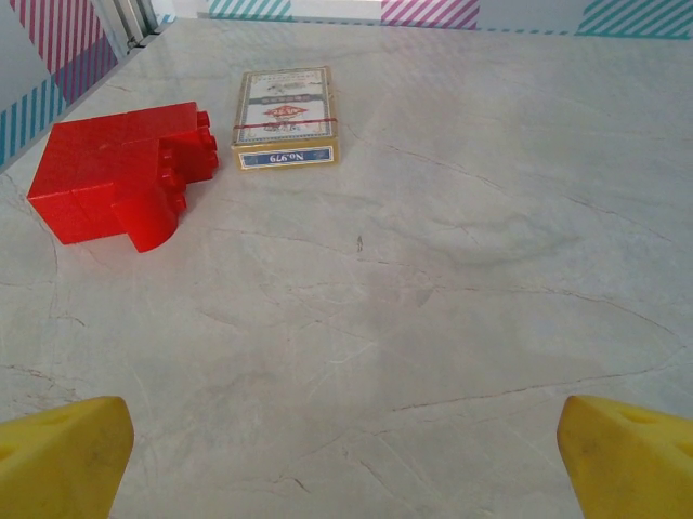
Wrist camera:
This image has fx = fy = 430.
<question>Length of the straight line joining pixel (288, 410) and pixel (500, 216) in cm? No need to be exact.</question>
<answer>14</answer>
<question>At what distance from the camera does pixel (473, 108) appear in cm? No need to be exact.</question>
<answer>28</answer>
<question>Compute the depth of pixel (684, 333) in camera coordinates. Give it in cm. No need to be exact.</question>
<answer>17</answer>
